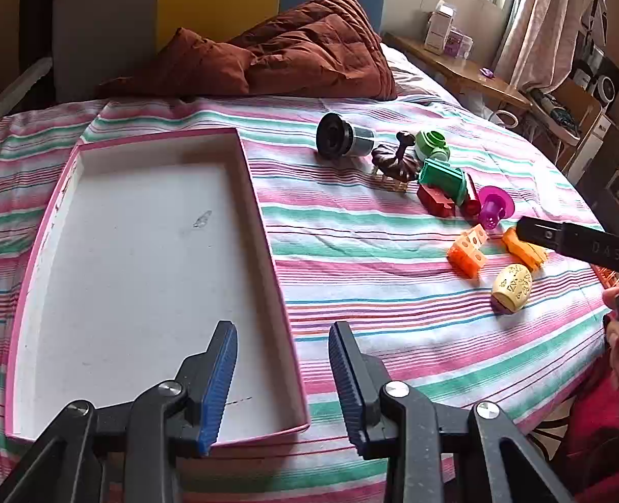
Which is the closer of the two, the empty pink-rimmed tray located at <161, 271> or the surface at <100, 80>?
empty pink-rimmed tray located at <161, 271>
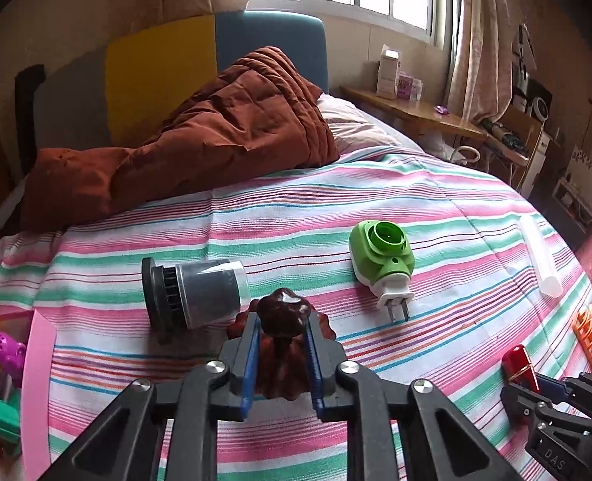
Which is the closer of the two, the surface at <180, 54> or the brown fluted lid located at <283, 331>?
brown fluted lid located at <283, 331>
